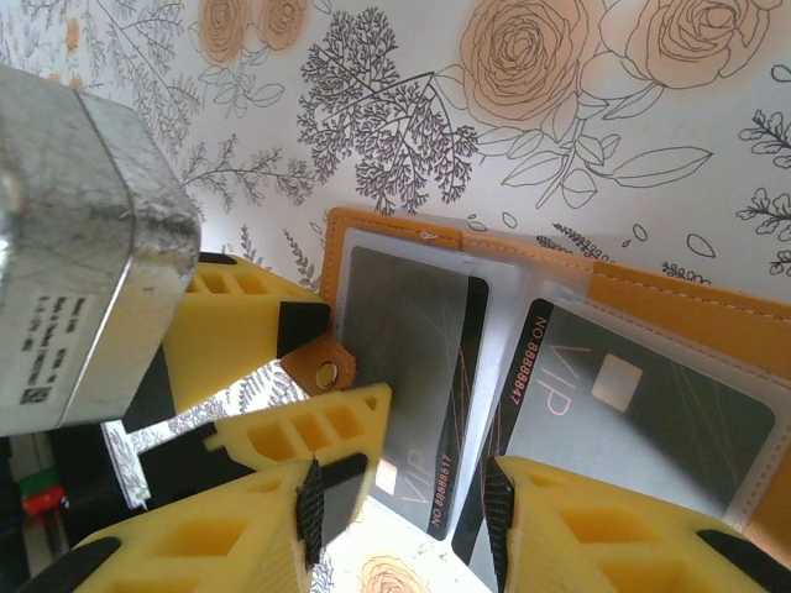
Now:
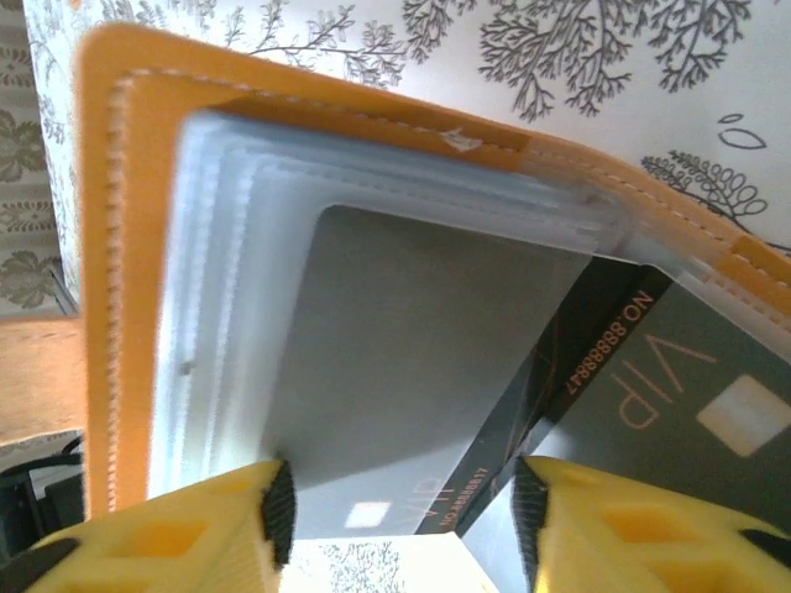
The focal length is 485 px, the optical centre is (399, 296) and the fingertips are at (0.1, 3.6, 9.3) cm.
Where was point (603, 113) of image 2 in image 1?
[418, 213]
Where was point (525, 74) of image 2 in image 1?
[379, 192]
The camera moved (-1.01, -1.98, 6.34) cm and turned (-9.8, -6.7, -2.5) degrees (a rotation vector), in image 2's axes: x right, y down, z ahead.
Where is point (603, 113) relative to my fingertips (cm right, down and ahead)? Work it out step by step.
In image 1: (418, 213)
Lens distortion: small
With the camera's turn undone = (418, 213) rotated by (9.8, 6.7, 2.5) degrees = (483, 125)
Disparity in x = 483 - 603 = -120 px
Pixels from centre = 483 - 399 = 84 px
Depth = (focal length * move right - pixels from centre * move ahead) / disparity = (485 * (-1.01) - 84 * 6.34) / (-120) = (-489.85 - 532.56) / (-120) = -1022.41 / (-120) = 8.5 cm
Right of the camera = (x - centre x) * depth / focal length = (603 - 399) * 8.5 / 485 = 3.6 cm
Down from the camera = (y - centre y) * depth / focal length = (113 - 296) * 8.5 / 485 = -3.2 cm
Offset = (right, down, depth) - fingertips = (3.6, -3.2, 8.5) - (0.1, 3.6, 9.3) = (3.5, -6.8, -0.8) cm
Would closing now pinch that exact spot? no
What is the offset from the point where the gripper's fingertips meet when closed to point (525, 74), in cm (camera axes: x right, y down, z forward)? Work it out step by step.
In image 1: (379, 192)
Lens distortion: small
With the camera's turn undone = (379, 192) rotated by (9.8, 6.7, 2.5) degrees = (443, 101)
Disparity in x = 443 - 525 = -82 px
Pixels from centre = 443 - 399 = 44 px
Depth = (focal length * move right - pixels from centre * move ahead) / disparity = (485 * (-1.01) - 44 * 6.34) / (-82) = (-489.85 - 278.96) / (-82) = -768.81 / (-82) = 9.4 cm
Right of the camera = (x - centre x) * depth / focal length = (525 - 399) * 9.4 / 485 = 2.4 cm
Down from the camera = (y - centre y) * depth / focal length = (74 - 296) * 9.4 / 485 = -4.3 cm
Offset = (right, down, depth) - fingertips = (2.4, -4.3, 9.4) - (0.1, 3.6, 9.3) = (2.3, -7.9, 0.1) cm
Would closing now pinch that exact spot? no
